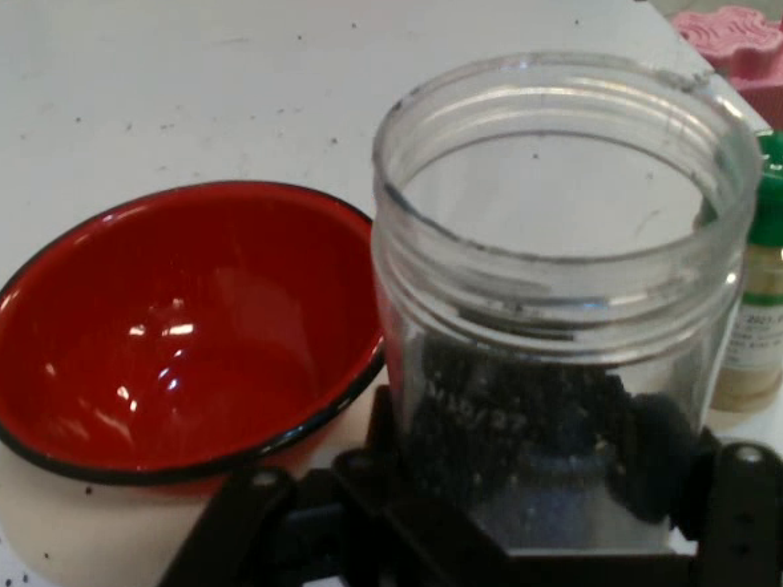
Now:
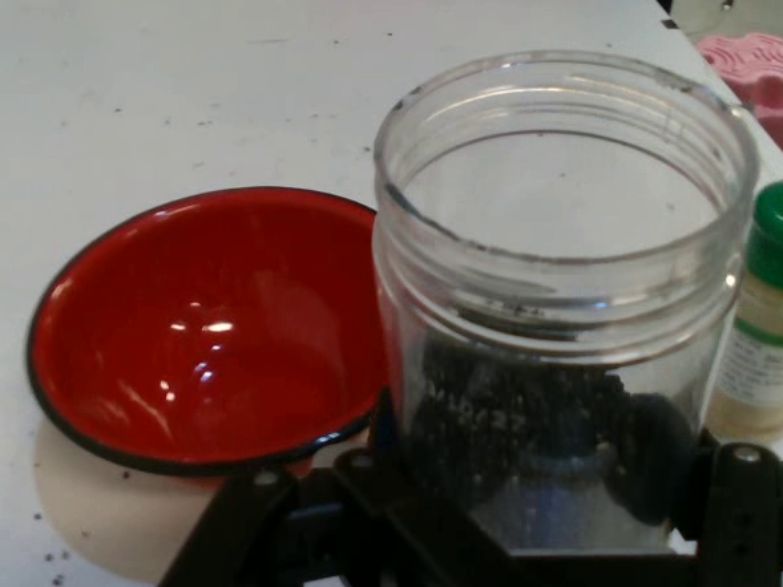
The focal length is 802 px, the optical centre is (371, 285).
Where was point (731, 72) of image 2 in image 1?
[707, 46]
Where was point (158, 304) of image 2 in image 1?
[115, 310]
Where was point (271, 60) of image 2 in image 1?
[233, 59]
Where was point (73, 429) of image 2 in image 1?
[18, 443]
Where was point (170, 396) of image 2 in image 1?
[132, 405]
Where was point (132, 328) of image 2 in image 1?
[88, 337]
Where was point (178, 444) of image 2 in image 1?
[143, 454]
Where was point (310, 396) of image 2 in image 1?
[280, 395]
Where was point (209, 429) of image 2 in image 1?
[175, 437]
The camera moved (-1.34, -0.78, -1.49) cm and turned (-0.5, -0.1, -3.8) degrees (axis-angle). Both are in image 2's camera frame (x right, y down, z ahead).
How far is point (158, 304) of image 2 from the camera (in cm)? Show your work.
In image 1: (115, 310)
Lens distortion: small
Corrected for the turn = (115, 310) rotated by (0.5, 0.1, 3.8) degrees = (116, 286)
Disparity in x = 116 - 158 = -42 px
Pixels from centre = 116 - 371 = -255 px
Depth = (focal length * move right - pixels from centre * move ahead) / disparity = (802 * (-1.34) - (-255) * (-1.49)) / (-42) = (-1074.68 - 379.95) / (-42) = -1454.63 / (-42) = 34.6 cm
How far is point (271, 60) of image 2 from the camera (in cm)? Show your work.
In image 1: (233, 59)
Lens distortion: small
Corrected for the turn = (233, 59) rotated by (0.5, 0.1, 3.8) degrees = (250, 43)
Disparity in x = 250 - 271 = -21 px
Pixels from centre = 250 - 371 = -121 px
Depth = (focal length * move right - pixels from centre * move ahead) / disparity = (802 * (-1.34) - (-121) * (-1.49)) / (-21) = (-1074.68 - 180.29) / (-21) = -1254.97 / (-21) = 59.8 cm
